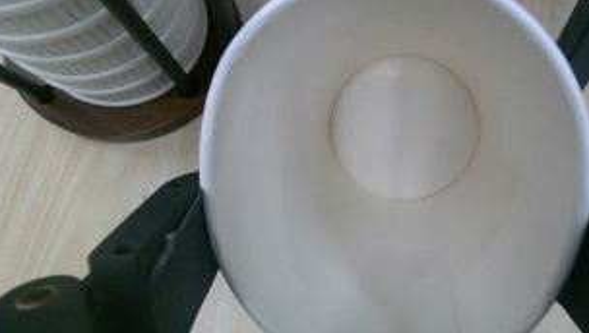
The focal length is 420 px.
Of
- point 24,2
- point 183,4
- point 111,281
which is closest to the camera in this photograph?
point 111,281

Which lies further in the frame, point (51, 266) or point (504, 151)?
point (51, 266)

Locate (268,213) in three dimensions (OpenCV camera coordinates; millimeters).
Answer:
(-6, 11, 97)

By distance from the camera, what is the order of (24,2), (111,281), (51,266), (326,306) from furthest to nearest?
(51,266)
(24,2)
(326,306)
(111,281)

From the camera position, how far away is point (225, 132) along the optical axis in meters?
0.085

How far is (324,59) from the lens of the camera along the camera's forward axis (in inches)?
3.80

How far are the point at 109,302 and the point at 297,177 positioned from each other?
2.07 inches

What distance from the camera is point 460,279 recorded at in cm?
9.2

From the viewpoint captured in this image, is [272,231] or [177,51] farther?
[177,51]

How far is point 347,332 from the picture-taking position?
0.291 ft

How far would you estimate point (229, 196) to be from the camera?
9.0 cm

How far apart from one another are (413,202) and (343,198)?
0.023m

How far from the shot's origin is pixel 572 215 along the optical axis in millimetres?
71

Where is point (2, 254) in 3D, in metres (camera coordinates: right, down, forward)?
(-0.129, 0.039, 0.198)

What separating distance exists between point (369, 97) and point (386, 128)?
1.1cm

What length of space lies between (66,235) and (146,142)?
2.12 inches

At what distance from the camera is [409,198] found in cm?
12.6

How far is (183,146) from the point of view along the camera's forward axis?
0.205 metres

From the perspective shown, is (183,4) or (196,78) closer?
(183,4)

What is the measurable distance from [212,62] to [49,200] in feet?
0.319

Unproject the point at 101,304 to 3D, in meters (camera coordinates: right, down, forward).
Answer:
(-0.029, 0.021, 0.067)

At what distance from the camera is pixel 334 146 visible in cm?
12.7
